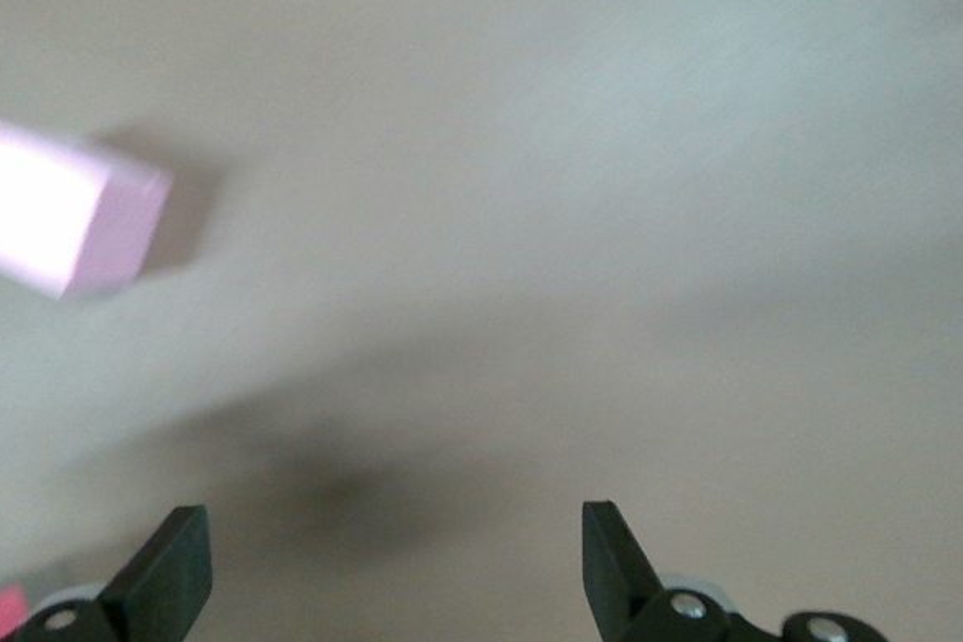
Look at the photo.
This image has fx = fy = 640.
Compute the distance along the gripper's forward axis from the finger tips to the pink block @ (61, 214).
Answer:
~5.7 in
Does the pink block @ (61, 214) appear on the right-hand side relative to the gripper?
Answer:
No
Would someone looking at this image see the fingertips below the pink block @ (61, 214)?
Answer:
Yes
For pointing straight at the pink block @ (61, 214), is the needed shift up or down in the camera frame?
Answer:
Up
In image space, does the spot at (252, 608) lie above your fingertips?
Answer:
No
